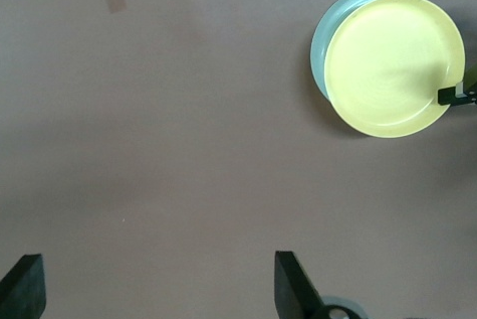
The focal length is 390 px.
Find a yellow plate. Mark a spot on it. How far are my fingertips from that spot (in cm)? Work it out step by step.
Where the fingertips would meet: at (161, 259), depth: about 16.4 cm
Yellow plate: at (396, 51), depth: about 54.1 cm
Forward = object depth - fingertip depth = 54.1 - 16.4 = 37.7 cm
Right of the fingertips: about 30.5 cm
Down from the fingertips: about -14.6 cm
Distance = sqrt(forward^2 + right^2 + down^2) = sqrt(37.7^2 + 30.5^2 + (-14.6)^2) = 50.6 cm
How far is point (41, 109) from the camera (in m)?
0.553
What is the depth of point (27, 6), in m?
0.528
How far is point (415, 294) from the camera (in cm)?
62.1
